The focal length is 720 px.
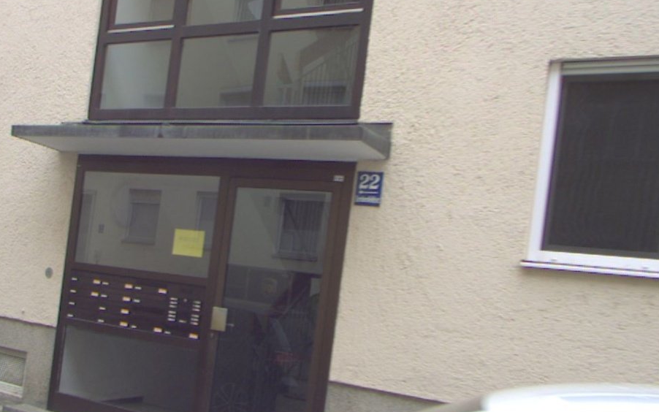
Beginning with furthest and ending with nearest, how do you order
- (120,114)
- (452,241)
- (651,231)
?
(120,114), (452,241), (651,231)

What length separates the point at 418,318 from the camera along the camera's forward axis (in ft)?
17.3

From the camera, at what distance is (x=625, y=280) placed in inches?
192

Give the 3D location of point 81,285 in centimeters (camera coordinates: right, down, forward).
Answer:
(-228, 68, 637)

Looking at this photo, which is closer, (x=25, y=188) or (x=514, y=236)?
(x=514, y=236)

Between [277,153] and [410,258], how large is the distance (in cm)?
129

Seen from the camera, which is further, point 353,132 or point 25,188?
point 25,188

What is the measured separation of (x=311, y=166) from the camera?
5.70 m

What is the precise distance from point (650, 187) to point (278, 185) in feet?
8.29

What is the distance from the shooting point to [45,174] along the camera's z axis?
22.1ft

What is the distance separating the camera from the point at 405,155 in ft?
18.0

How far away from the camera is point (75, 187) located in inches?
259

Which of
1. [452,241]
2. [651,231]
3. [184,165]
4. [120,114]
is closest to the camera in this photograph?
[651,231]

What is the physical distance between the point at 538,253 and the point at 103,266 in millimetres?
4042

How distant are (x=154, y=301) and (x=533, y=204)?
10.2 feet

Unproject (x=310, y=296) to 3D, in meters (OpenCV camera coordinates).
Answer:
(-0.24, 1.04, 8.66)

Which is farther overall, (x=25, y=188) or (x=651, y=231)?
(x=25, y=188)

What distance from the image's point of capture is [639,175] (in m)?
4.98

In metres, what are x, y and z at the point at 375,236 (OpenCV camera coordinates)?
(0.33, 0.22, 5.46)

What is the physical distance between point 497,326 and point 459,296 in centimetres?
31

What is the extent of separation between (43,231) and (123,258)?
896 millimetres

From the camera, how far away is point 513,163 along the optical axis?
5201 mm

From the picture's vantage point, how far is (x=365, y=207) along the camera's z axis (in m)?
5.52
